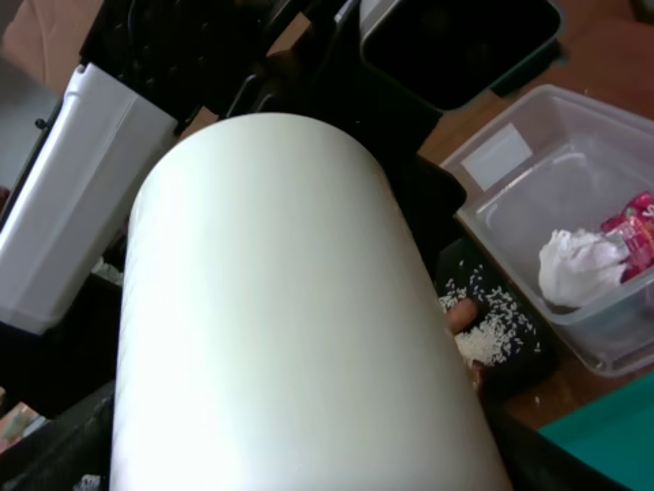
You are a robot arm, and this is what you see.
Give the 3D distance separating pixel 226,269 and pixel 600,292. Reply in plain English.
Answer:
The estimated distance from pixel 600,292 to pixel 226,269 is 48 centimetres.
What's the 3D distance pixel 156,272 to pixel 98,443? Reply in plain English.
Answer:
The vector from pixel 156,272 to pixel 98,443 has a length of 3 centimetres.
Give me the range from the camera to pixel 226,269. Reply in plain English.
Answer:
Pixel 226,269 lies at roughly 7 centimetres from the camera.
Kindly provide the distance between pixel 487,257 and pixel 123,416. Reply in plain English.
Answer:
The real-world distance between pixel 487,257 and pixel 123,416 is approximately 59 centimetres.
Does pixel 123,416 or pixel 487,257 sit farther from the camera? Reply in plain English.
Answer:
Between pixel 123,416 and pixel 487,257, the one lying at greater depth is pixel 487,257.
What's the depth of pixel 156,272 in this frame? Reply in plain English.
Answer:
The distance from the camera to pixel 156,272 is 8 centimetres.
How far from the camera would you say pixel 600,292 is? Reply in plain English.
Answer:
From where the picture was taken, pixel 600,292 is about 45 centimetres away.
